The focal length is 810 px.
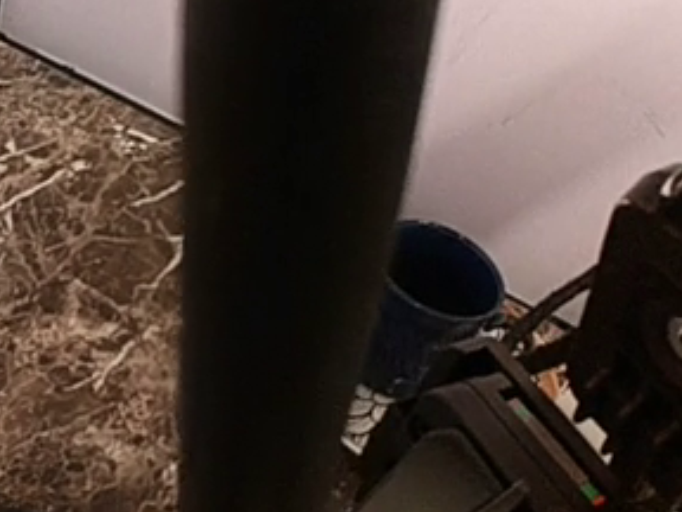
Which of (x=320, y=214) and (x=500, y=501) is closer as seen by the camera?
(x=320, y=214)

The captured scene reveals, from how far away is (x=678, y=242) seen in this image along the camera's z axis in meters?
0.10

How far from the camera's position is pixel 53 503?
1.288 feet

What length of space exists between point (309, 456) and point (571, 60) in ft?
2.04

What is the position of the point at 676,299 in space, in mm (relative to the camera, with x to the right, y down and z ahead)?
(44, 6, 101)

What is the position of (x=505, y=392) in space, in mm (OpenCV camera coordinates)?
(35, 29, 170)

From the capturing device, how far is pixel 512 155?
2.239 ft

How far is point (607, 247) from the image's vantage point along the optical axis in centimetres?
11.0

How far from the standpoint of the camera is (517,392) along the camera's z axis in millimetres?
172

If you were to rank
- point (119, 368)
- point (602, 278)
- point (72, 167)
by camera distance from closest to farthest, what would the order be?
point (602, 278) → point (119, 368) → point (72, 167)

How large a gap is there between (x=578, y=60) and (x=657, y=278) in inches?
22.15

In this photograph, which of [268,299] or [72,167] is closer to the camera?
[268,299]

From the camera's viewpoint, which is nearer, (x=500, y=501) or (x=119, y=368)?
(x=500, y=501)

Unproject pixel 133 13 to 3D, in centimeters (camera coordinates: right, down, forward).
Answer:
(-19.3, -23.0, 72.7)

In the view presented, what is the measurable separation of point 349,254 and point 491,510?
0.377 ft

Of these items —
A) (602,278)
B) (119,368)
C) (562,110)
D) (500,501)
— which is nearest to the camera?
(602,278)

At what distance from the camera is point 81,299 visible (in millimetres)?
502

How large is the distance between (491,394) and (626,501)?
0.04 m

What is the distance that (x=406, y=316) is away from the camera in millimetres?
477

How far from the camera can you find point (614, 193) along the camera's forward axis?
672mm

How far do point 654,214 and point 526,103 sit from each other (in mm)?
580

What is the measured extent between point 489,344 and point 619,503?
0.05 m

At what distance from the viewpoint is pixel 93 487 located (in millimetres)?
410
